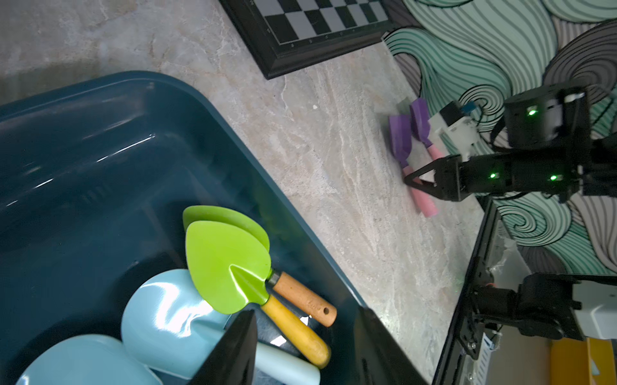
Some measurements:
How far apart sideways are the gripper tips and the purple shovel at pixel (x=399, y=122), and in what direction?
(1) 19 cm left (2) 19 cm right
(2) 19 cm right
What's the approach distance from the fingertips to the purple shovel at pixel (x=399, y=122)?
(1) 136 cm (2) 38 cm (3) 72 cm
(2) 38 cm
In the image from the wrist camera, what shift lines the gripper up on the pale blue shovel at pixel (x=172, y=326)?
(1) 12 cm right; 10 cm up (2) 12 cm left; 10 cm down (3) 12 cm left; 10 cm up (4) 12 cm right; 10 cm down
(2) 12 cm left; 10 cm down
How much lateral travel brings the tool tip in line with the green blade at pixel (x=228, y=258)?
(1) 8 cm left (2) 8 cm right
(1) 8 cm left
For the tool to point directly at the purple shovel at pixel (x=399, y=122), does it move up or down in the camera picture?
(1) down (2) up
(2) up
